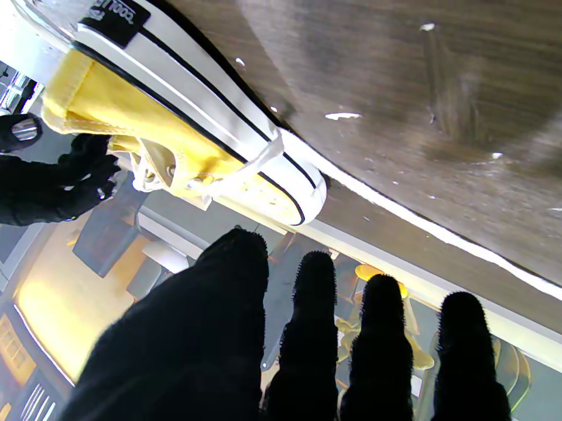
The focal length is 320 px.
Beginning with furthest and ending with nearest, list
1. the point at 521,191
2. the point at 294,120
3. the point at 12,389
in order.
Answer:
the point at 12,389 > the point at 294,120 > the point at 521,191

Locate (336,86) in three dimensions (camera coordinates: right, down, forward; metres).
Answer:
(0.024, -0.052, 0.137)

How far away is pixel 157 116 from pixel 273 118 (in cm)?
7.4

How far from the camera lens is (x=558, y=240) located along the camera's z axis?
16.3cm

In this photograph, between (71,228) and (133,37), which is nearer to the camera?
(133,37)

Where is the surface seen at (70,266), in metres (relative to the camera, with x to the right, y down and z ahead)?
(-0.500, 0.136, 0.789)

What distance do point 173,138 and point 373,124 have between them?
0.345ft

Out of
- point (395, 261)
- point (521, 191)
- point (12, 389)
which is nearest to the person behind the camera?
point (521, 191)

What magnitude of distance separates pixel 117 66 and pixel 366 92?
10.9 cm

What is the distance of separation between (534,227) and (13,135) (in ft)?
1.14

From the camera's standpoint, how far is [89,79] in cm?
14.8

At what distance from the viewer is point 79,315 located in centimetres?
72.9

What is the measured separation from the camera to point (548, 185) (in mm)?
120

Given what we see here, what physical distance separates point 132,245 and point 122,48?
663mm

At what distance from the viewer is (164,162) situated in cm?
20.8

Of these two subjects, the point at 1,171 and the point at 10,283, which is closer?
the point at 1,171

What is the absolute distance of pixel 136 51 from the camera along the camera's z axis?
14.9 cm

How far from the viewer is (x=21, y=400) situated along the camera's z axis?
716mm

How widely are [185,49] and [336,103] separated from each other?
76 millimetres

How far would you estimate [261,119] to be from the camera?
0.662 feet

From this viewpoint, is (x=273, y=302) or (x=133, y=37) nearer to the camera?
(x=133, y=37)

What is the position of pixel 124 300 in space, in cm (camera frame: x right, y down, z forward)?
(-33.0, 19.3, 69.4)

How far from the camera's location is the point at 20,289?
2.737ft
